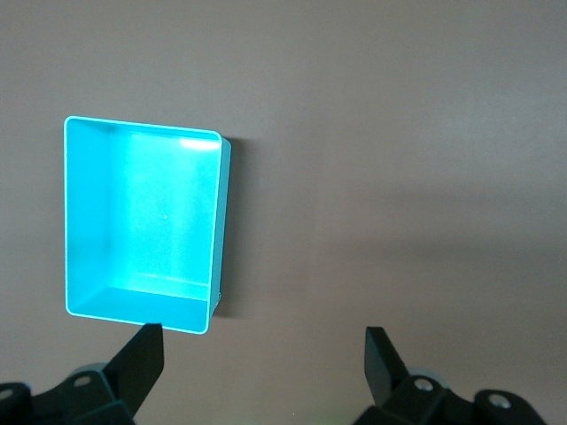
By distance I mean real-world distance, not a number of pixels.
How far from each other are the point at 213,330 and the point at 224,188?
0.928 feet

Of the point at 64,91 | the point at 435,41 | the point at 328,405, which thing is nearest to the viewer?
the point at 435,41

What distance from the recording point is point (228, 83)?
1.897 feet

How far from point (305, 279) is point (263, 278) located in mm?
77

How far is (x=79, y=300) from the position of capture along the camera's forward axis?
0.584 meters

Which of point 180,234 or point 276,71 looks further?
point 180,234

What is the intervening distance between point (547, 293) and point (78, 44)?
92.5 centimetres

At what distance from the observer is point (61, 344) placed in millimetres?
688

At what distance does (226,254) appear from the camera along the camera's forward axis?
630 millimetres

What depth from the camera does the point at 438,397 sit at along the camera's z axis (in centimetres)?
9.9

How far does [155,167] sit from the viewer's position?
2.009 ft

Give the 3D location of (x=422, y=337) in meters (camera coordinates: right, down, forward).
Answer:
(0.251, 0.225, 0.632)

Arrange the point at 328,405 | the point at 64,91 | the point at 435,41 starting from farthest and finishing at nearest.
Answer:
the point at 328,405 > the point at 64,91 > the point at 435,41

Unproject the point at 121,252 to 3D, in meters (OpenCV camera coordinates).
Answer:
(-0.310, 0.069, 0.644)

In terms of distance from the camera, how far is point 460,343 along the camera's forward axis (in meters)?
0.629

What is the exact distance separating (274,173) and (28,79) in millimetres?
464

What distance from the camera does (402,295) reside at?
0.620 meters

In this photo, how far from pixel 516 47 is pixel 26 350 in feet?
3.472

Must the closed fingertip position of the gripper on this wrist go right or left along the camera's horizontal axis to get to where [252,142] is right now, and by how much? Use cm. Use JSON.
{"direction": "left", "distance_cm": 4.7}

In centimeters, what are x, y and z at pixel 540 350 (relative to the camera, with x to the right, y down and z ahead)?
(46.4, 24.4, 62.0)

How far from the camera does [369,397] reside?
0.661m

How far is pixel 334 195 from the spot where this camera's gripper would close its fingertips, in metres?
0.455

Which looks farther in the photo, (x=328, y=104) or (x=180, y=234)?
(x=180, y=234)

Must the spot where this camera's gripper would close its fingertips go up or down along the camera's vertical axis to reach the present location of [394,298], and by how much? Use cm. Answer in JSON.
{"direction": "down", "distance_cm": 8.8}

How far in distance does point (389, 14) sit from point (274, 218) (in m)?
0.381

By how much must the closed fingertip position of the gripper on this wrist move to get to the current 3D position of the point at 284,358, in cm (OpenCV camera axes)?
(0.7, 21.1, 49.4)

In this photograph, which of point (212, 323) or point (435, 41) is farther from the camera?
point (212, 323)
